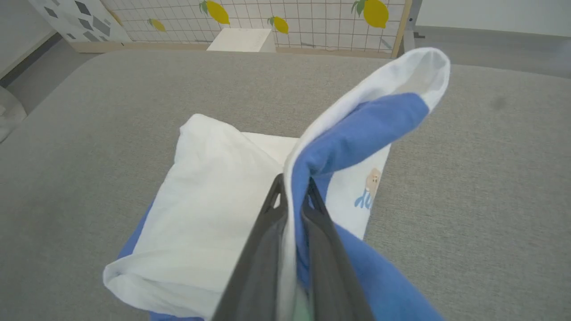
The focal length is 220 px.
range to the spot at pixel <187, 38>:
1020 millimetres
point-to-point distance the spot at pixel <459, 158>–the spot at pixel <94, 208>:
427 millimetres
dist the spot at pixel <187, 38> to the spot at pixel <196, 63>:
786 millimetres
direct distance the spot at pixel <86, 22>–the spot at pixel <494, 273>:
1728 millimetres
